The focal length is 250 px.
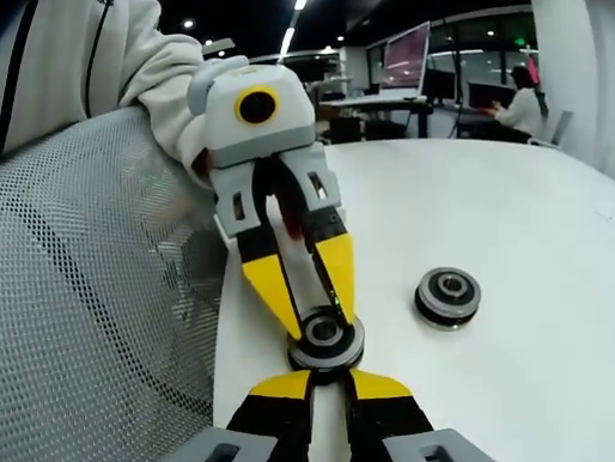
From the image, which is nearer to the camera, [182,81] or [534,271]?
[534,271]

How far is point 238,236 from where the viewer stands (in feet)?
0.47

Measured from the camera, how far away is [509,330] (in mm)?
115

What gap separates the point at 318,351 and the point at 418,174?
0.33 metres

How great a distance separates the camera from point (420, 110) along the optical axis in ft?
2.17

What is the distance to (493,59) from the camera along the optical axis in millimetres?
2192

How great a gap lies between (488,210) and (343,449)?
0.29 meters

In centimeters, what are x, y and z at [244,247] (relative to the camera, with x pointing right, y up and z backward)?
(-3.5, -0.9, -13.8)

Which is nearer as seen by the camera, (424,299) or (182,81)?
(424,299)

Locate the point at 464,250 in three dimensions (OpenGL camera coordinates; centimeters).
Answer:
(13.8, -1.6, -19.2)

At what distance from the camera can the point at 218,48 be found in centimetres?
352.2

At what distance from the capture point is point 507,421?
68mm

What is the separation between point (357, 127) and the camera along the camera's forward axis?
3.20 meters

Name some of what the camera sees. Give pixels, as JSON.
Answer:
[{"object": "black ring", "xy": [326, 363]}]

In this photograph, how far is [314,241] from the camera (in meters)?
0.14

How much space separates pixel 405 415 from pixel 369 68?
227.08 inches

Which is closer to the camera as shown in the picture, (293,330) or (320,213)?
(293,330)

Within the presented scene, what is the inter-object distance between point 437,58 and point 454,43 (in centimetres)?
45.2
